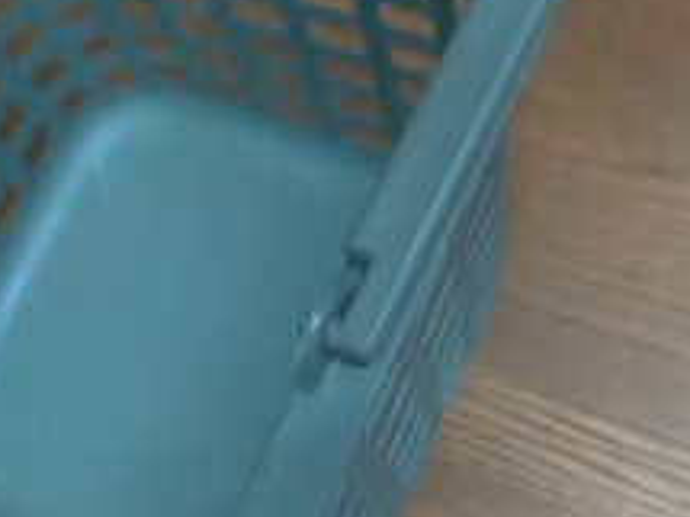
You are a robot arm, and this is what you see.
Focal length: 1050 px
In this picture, how far from the camera is the point at [457, 358]? A rough figure will do. Don't use digits.
Four hundred fifty-six millimetres.

750 millimetres: is the point at [354, 152] farther than that from the camera?
Nope.

What's the camera depth reading for the point at [418, 287]? A rough figure will do. Don't use digits.
Two hundred millimetres.

